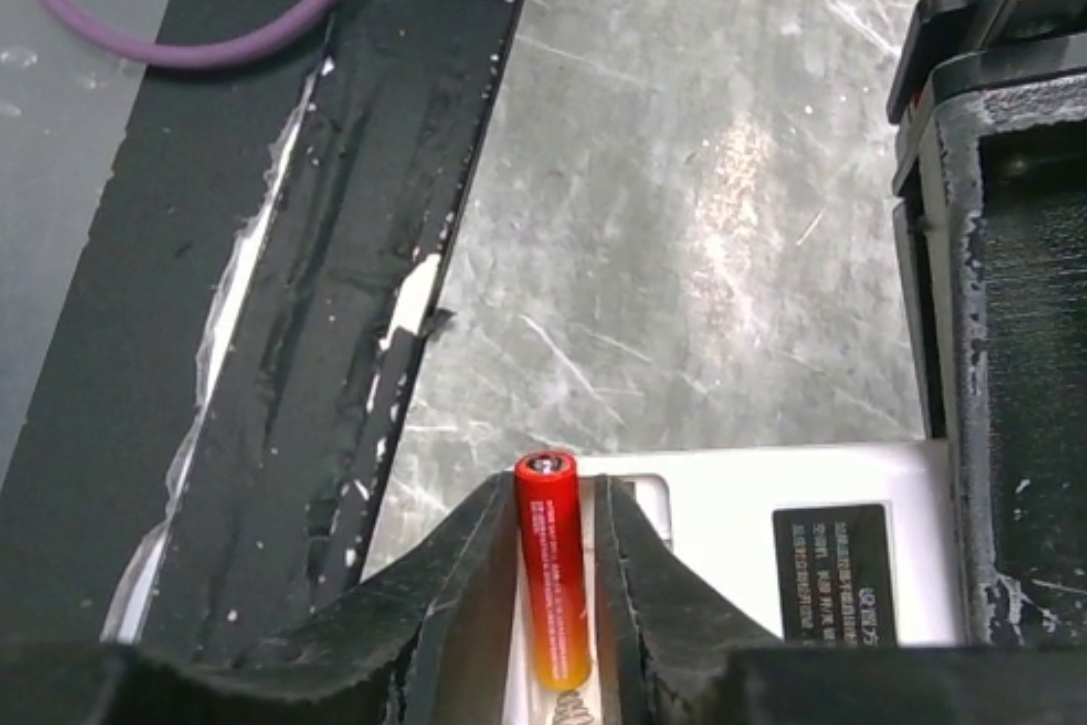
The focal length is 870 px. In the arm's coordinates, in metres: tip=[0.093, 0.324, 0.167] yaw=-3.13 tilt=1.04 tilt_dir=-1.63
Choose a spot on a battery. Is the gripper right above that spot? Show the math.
Battery: at (549, 485)
Where the gripper would land: (550, 501)
Offset right in the picture ≈ -0.001 m
Offset up in the picture ≈ 0.003 m
Picture right, in the arm's axes = (cos(yaw), sin(yaw)) = (cos(-3.13), sin(-3.13)) = (-1.000, -0.012)
Picture up, in the arm's axes = (-sin(yaw), cos(yaw)) = (0.012, -1.000)
Move = offset right × picture right + offset up × picture up = -0.001 × (-1.000, -0.012) + 0.003 × (0.012, -1.000) = (0.001, -0.003) m
New position = tip + move = (0.093, 0.324) + (0.001, -0.003) = (0.094, 0.321) m
Length of the move = √(0.001² + (-0.003)²) = 0.003 m
Lined up (within 0.02 m)? 0.003 < 0.02, so yes
